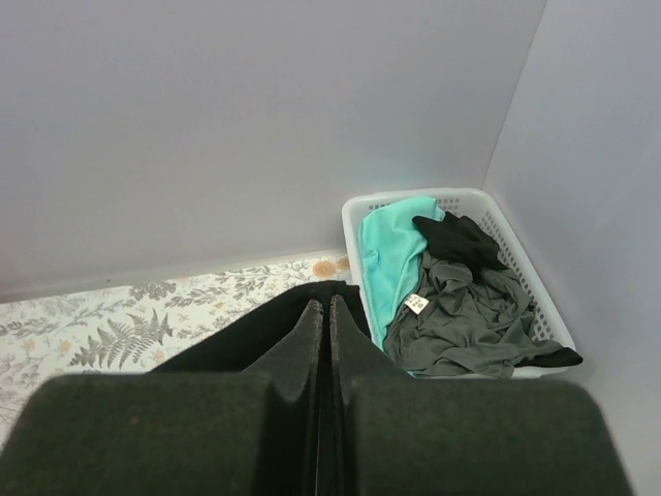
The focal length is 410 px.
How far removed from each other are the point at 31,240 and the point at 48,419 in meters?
0.769

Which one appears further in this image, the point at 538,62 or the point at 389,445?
the point at 538,62

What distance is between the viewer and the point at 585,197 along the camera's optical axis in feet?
1.634

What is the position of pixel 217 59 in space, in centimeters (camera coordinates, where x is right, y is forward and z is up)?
(-14.0, 49.8, 23.9)

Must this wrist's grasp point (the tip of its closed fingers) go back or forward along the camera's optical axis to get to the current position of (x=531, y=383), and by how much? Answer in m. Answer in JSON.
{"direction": "back", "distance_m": 0.115}

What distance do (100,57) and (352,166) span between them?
36.7 centimetres

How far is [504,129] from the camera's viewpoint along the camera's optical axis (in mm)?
645

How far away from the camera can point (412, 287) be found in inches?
24.10

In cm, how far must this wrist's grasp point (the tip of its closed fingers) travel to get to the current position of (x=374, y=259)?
50.9

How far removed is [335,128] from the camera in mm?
597

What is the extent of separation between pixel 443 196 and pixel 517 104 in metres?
0.180

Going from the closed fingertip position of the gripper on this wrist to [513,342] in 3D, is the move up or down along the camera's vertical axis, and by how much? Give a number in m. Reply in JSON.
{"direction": "down", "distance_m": 0.103}

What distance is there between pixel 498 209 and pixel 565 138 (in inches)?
7.10

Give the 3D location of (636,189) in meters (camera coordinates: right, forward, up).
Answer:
(0.324, 0.425, 0.067)

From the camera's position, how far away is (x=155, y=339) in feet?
2.106

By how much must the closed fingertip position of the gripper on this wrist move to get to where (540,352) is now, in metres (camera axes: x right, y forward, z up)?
(0.257, 0.341, -0.103)

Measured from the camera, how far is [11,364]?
61.5 centimetres

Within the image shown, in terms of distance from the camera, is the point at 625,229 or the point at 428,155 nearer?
the point at 625,229

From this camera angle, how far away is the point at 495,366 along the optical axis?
19.21 inches

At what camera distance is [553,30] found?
20.16 inches

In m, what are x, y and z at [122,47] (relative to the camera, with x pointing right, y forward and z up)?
(-0.244, 0.469, 0.240)

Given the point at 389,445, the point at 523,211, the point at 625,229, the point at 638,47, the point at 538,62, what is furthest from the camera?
the point at 523,211

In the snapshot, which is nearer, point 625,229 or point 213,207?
point 625,229

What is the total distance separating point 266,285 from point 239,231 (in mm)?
106

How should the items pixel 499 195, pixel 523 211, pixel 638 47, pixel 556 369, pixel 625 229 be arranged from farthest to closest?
pixel 499 195 > pixel 523 211 > pixel 556 369 > pixel 625 229 > pixel 638 47

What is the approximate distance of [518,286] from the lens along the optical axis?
23.07 inches

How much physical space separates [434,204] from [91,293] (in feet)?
2.002
